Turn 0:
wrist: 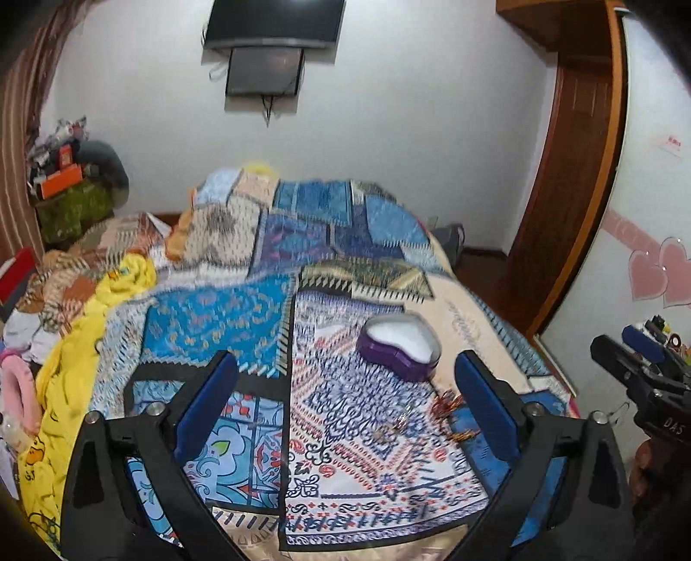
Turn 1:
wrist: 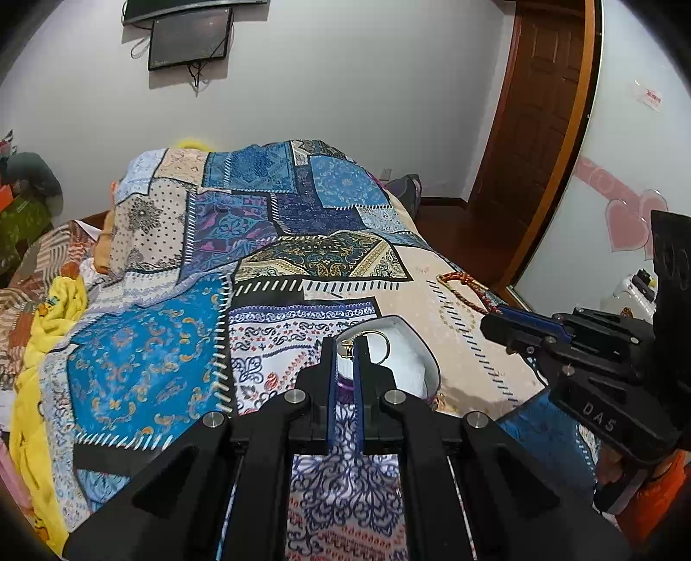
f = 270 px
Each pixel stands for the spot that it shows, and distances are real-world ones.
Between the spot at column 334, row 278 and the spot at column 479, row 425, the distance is 27.4 cm.
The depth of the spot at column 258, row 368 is 22.7 cm.
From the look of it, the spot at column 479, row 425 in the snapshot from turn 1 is 6.2 cm from the camera.
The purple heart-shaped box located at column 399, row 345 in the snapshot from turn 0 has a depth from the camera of 30.8 cm.
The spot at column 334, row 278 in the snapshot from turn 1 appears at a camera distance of 32.7 cm.
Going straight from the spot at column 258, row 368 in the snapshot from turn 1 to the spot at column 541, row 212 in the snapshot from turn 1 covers 123.0 cm.
